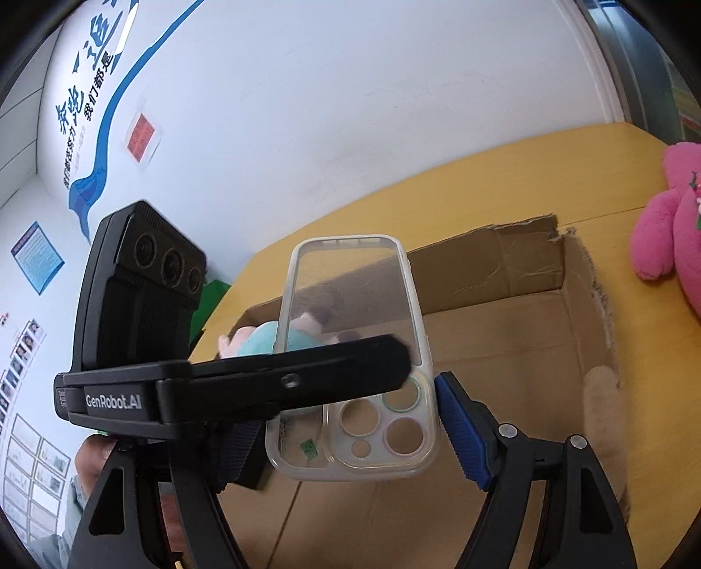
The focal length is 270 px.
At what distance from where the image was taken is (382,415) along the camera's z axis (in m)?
0.095

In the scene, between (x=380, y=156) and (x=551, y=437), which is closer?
(x=551, y=437)

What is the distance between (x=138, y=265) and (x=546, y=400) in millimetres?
271

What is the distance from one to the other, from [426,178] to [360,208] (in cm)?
18.5

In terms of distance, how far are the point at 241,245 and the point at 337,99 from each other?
68.6cm

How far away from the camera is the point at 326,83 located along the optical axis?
1.638 feet

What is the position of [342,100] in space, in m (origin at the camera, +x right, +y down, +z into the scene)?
(-0.020, -0.505, 0.528)

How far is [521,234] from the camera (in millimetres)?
188

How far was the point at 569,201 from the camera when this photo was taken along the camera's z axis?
10.37 inches

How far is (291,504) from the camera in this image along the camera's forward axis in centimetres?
20.4

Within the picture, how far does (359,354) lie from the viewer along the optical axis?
0.257 feet

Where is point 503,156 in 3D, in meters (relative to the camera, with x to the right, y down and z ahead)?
(0.334, -0.323, 0.453)

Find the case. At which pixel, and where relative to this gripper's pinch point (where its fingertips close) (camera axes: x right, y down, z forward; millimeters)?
(372, 306), offset (10, -35, 10)

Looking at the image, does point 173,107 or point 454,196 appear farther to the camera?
point 173,107

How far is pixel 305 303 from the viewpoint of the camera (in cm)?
14.2

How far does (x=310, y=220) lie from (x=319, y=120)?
1.099 ft

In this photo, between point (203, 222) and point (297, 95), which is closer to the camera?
point (297, 95)

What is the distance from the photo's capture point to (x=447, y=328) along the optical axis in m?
0.255
